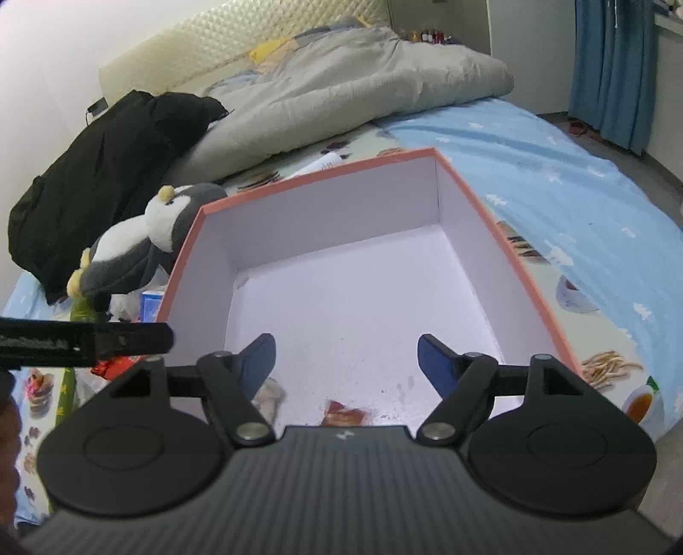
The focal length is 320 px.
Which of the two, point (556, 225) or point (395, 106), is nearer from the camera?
point (556, 225)

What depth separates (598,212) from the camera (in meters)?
0.377

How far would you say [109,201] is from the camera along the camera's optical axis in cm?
51.3

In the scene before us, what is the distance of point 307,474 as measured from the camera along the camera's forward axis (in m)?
0.045

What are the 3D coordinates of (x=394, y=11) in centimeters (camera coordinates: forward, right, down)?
(143.4, 28.6, -151.6)

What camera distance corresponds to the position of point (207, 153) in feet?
1.897

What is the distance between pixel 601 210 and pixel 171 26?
7.118 feet

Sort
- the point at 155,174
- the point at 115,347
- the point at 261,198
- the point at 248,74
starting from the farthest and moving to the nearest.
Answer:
1. the point at 248,74
2. the point at 155,174
3. the point at 261,198
4. the point at 115,347

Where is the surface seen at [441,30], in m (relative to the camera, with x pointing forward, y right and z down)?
(1.530, 0.593, -1.473)

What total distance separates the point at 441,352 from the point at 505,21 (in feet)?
6.286

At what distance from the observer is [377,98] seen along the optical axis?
644mm

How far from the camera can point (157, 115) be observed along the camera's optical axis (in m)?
0.504

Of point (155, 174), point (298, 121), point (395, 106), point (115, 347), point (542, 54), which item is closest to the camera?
point (115, 347)

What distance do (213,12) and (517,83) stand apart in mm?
1832

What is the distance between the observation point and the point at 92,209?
19.96 inches

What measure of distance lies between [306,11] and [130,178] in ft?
5.025

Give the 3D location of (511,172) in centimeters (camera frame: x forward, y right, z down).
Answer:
(47.8, 28.3, -15.9)

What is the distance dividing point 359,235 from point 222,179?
41.4 cm

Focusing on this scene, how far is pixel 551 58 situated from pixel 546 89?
0.230m

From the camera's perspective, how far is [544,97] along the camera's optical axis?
1544 millimetres

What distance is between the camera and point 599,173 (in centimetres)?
43.7

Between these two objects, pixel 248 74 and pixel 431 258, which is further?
pixel 248 74

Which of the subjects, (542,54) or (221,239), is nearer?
(221,239)
